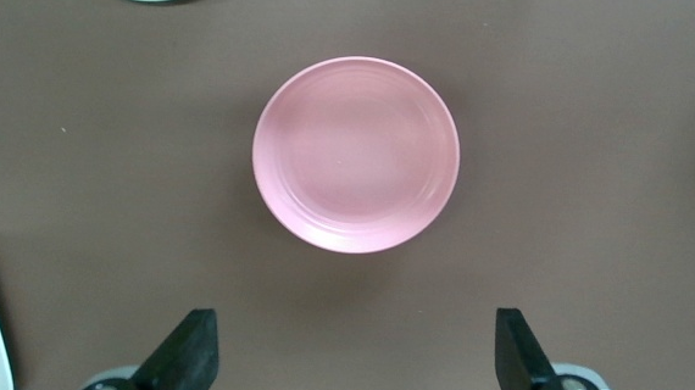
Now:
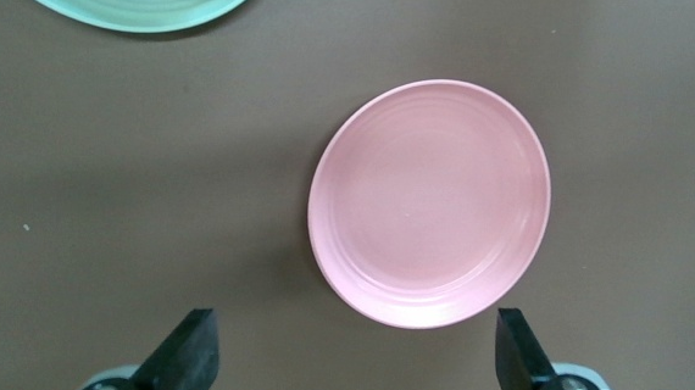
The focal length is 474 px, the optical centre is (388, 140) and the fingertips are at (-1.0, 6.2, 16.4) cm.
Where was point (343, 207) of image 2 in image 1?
[287, 151]
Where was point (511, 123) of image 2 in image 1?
[427, 98]
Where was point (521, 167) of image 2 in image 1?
[435, 134]
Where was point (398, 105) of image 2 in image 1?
[334, 73]
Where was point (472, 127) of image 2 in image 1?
[399, 97]
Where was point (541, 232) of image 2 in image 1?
[450, 188]
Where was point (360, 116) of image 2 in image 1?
[299, 80]
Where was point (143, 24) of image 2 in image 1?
out of view
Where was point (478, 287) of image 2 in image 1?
[396, 226]
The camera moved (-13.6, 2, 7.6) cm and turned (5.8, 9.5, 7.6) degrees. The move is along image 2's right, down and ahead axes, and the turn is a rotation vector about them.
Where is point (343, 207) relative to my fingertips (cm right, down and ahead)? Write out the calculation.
In image 1: (287, 151)
Lens distortion: small
Without the rotation = (287, 151) rotated by (-5.8, -9.5, -7.6) degrees = (206, 221)
Shift in x = 206 - 343 = -137 px
Pixels from centre = 206 - 388 = -182 px
Depth = (focal length × move right - pixels from centre × move ahead) / shift = (474 × (-13.6) - (-182) × 7.6) / (-137) = (-6446.4 - (-1383.2)) / (-137) = -5063.2 / (-137) = 37.0 cm
Right of the camera = (x - centre x) × depth / focal length = (343 - 388) × 37.0 / 474 = -3.5 cm
Down from the camera = (y - centre y) × depth / focal length = (207 - 140) × 37.0 / 474 = 5.2 cm
From the fingertips = (right, down, depth) - fingertips = (-3.5, 5.2, 37.0) - (-1.0, 6.2, 16.4) = (-2.5, -1.0, 20.6) cm
Between the fingers? no
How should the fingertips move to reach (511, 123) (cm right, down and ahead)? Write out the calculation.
In image 1: (427, 98)
Lens distortion: small
Without the rotation = (427, 98) rotated by (-5.8, -9.5, -7.6) degrees = (346, 146)
Shift in x = 346 - 511 = -165 px
Pixels from centre = 346 - 388 = -42 px
Depth = (focal length × move right - pixels from centre × move ahead) / shift = (474 × (-13.6) - (-42) × 7.6) / (-165) = (-6446.4 - (-319.2)) / (-165) = -6127.2 / (-165) = 37.1 cm
Right of the camera = (x - centre x) × depth / focal length = (511 - 388) × 37.1 / 474 = 9.6 cm
Down from the camera = (y - centre y) × depth / focal length = (123 - 140) × 37.1 / 474 = -1.3 cm
From the fingertips = (right, down, depth) - fingertips = (9.6, -1.3, 37.1) - (-1.0, 6.2, 16.4) = (10.6, -7.5, 20.7) cm
Between the fingers? no
